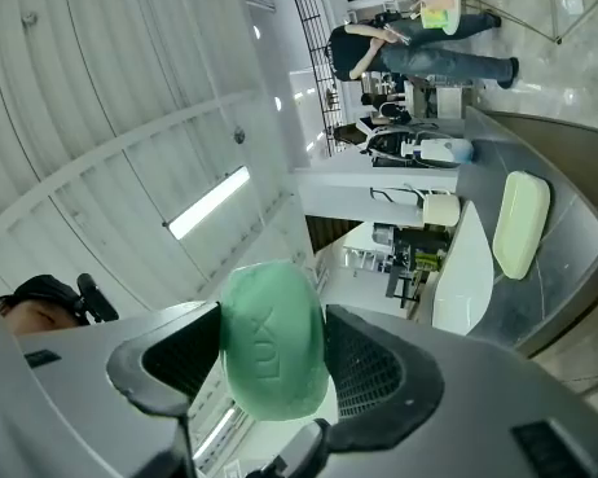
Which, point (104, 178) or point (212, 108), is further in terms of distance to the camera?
point (212, 108)

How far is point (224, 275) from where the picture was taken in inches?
95.12

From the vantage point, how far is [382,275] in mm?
5280

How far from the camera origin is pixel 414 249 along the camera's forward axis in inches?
23.98

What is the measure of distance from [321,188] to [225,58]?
267.7 centimetres

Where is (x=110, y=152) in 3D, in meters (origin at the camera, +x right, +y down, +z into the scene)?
(-1.456, -0.636, 1.010)

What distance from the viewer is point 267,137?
110.54 inches

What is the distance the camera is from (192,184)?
74.51 inches

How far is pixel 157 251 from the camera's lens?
5.485 ft

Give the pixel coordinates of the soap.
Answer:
(271, 340)

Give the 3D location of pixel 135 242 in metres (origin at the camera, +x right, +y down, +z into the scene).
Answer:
(-1.496, 0.083, 1.448)

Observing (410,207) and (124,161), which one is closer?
(124,161)

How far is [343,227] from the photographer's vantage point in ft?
16.624

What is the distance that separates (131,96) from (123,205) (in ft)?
3.258

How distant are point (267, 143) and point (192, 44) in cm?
178.7

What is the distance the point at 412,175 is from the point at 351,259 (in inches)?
133.77

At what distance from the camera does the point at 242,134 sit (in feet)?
6.271

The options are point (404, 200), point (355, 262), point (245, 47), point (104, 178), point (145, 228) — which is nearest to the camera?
point (104, 178)
